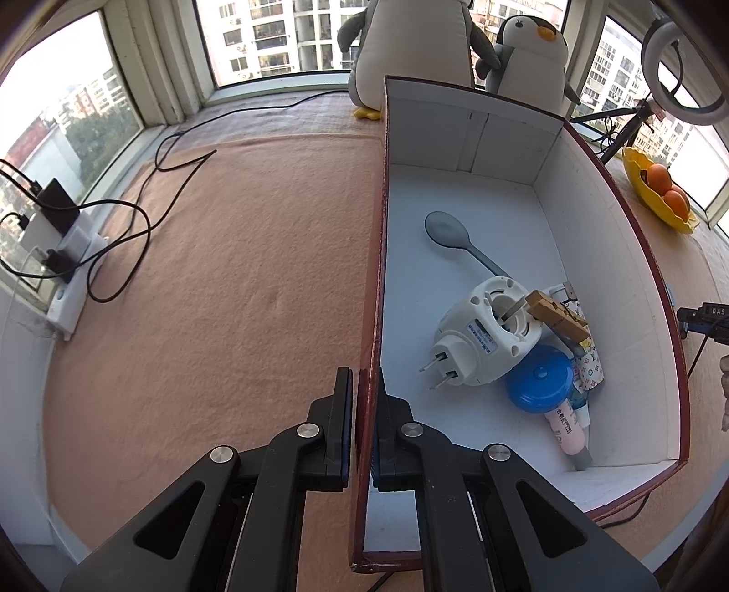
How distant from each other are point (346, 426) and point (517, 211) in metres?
0.271

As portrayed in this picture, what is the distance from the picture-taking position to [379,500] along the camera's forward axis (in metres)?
0.141

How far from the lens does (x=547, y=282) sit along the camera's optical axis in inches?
8.25

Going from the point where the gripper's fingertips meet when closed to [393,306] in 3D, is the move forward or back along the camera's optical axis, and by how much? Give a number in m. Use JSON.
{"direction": "forward", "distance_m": 0.068}

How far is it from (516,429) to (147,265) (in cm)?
35.0

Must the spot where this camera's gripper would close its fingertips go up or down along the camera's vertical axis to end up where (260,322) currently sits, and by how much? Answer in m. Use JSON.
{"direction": "up", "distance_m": 0.021}

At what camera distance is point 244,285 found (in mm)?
209

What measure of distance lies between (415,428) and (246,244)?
20.8cm

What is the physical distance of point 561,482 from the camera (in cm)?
13.4

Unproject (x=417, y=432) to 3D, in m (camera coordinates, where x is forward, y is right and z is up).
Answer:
(0.076, 0.017, -0.039)

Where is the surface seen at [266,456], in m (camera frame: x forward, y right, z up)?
(0.066, -0.026, -0.042)

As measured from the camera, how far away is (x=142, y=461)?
142 mm

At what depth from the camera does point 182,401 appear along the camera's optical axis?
167mm

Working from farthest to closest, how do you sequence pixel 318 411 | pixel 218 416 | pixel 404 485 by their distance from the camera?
pixel 218 416 → pixel 318 411 → pixel 404 485

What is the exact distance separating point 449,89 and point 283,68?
38.2cm

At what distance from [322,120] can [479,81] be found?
0.279m

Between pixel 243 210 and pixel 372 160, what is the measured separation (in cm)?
14.6

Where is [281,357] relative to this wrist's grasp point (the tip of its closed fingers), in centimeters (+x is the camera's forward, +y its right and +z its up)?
(5.3, -5.3, -0.3)

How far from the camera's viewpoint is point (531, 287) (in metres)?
0.207

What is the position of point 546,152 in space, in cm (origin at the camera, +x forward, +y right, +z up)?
(22.0, 20.1, 16.2)

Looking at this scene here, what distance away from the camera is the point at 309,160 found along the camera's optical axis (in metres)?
0.278

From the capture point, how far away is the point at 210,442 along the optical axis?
0.155 meters

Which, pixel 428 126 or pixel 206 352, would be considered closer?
pixel 206 352

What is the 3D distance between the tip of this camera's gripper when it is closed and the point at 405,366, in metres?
0.059

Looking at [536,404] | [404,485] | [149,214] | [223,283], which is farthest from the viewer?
[149,214]

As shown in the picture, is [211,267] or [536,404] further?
[211,267]
